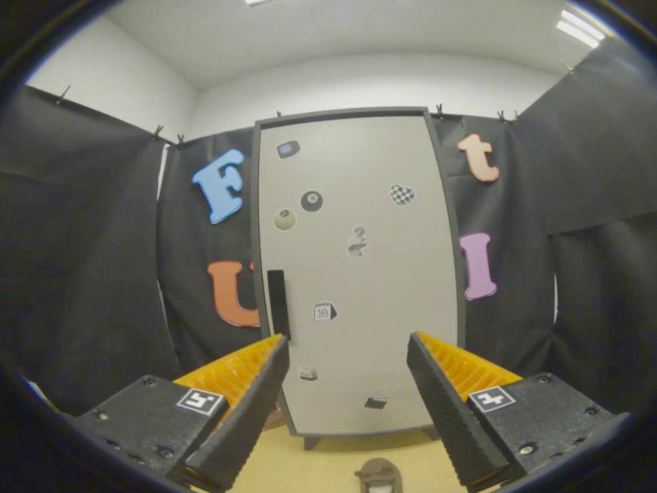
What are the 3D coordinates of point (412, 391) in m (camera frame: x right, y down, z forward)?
(0.168, 0.344, 0.424)

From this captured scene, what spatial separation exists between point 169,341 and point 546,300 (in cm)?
183.1

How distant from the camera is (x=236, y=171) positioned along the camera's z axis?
1.153m

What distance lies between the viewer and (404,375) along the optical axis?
430mm

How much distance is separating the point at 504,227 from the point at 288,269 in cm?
111.9

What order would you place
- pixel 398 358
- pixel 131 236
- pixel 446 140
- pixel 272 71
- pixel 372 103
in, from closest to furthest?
pixel 398 358
pixel 131 236
pixel 446 140
pixel 372 103
pixel 272 71

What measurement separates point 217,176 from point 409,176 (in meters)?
1.037

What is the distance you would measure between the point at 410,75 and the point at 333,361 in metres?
2.064

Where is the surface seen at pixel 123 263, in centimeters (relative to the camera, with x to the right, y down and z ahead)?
(-93.0, 9.0, 87.1)

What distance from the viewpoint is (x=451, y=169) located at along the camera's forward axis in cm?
111.2

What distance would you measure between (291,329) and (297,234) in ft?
0.700

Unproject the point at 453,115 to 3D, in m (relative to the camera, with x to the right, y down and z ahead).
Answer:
(0.679, -0.833, 1.105)

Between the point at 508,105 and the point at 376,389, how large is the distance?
2.112 meters

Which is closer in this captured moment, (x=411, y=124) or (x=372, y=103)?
(x=411, y=124)

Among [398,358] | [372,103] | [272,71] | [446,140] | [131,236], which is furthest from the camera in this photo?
[272,71]

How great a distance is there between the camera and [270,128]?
0.521m

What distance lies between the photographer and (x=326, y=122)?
1.646ft

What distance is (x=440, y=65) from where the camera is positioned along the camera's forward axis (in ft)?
4.452

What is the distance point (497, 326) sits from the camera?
1.030 m

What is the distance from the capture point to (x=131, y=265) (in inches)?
36.09

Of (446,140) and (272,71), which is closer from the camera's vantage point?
(446,140)

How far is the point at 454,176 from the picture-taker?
111.2 cm

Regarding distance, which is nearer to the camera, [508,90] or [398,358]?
[398,358]
